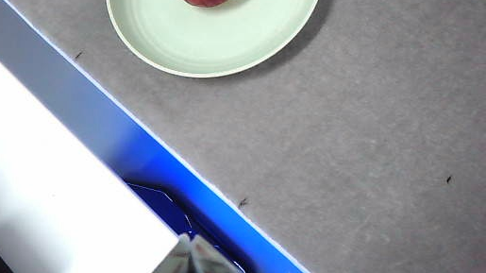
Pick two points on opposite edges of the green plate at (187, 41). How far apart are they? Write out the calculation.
Real size: about 18.9 cm
Opposite edges: (108, 9), (312, 9)
Size in the image = 312 - 108 = 204 px
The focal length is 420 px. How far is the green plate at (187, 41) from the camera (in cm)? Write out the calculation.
Distance = focal length * real size / size in the image = 420 * 18.9 / 204 = 38.9 cm
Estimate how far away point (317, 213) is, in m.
0.354
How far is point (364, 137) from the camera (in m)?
0.360
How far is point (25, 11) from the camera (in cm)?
44.7
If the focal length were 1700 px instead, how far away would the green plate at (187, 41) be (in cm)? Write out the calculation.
Distance = focal length * real size / size in the image = 1700 * 18.9 / 204 = 157.5 cm
